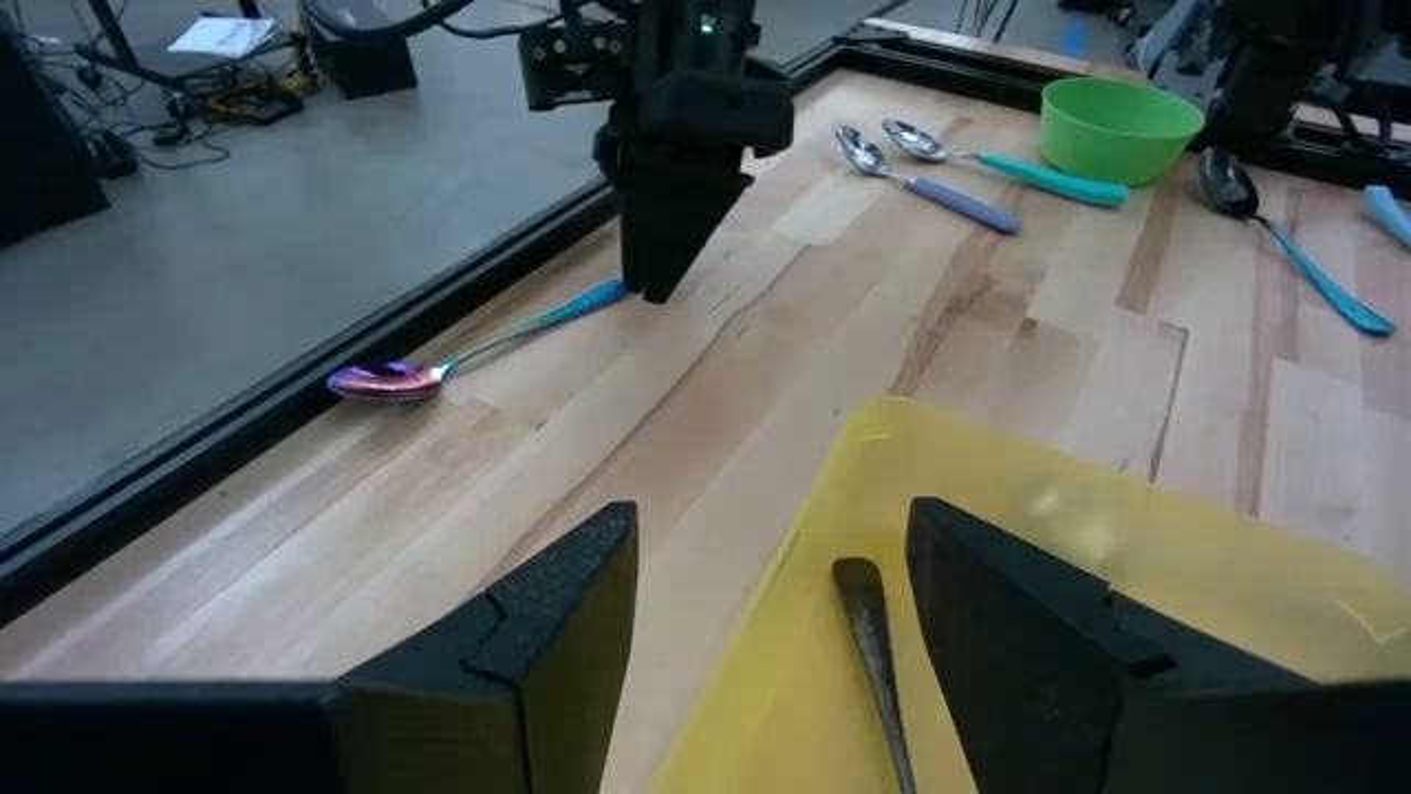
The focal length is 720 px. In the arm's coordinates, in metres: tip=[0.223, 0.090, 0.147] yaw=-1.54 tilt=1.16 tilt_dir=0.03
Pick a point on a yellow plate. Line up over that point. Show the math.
Yellow plate: pixel (1275, 592)
Going straight down, the gripper lands: below the image
Offset right in the image ≈ 0.220 m
Offset up in the image ≈ 0.091 m
Image right, in the arm's axes = (cos(yaw), sin(yaw)) = (cos(-1.54), sin(-1.54)) = (0.031, -1.000)
Image up, in the arm's axes = (-sin(yaw), cos(yaw)) = (1.000, 0.031)
Move = offset right * image right + offset up * image up = 0.220 * (0.031, -1.000) + 0.091 * (1.000, 0.031) = (0.098, -0.217) m
Target = tip + move = (0.223, 0.090) + (0.098, -0.217) = (0.321, -0.127) m
Distance to move = sqrt(0.098^2 + (-0.217)^2) = 0.238 m
Already lined up (within 0.02 m)? 0.238 >= 0.02, so no
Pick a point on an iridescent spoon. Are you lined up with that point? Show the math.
Iridescent spoon: pixel (393, 382)
Going straight down, the gripper lands: below the image
Offset right in the image ≈ -0.168 m
Offset up in the image ≈ 0.198 m
Image right, in the arm's axes = (cos(yaw), sin(yaw)) = (cos(-1.54), sin(-1.54)) = (0.031, -1.000)
Image up, in the arm's axes = (-sin(yaw), cos(yaw)) = (1.000, 0.031)
Move = offset right * image right + offset up * image up = -0.168 * (0.031, -1.000) + 0.198 * (1.000, 0.031) = (0.193, 0.174) m
Target = tip + move = (0.223, 0.090) + (0.193, 0.174) = (0.416, 0.264) m
Distance to move = sqrt(0.193^2 + 0.174^2) = 0.260 m
Lined up (within 0.02 m)? 0.260 >= 0.02, so no
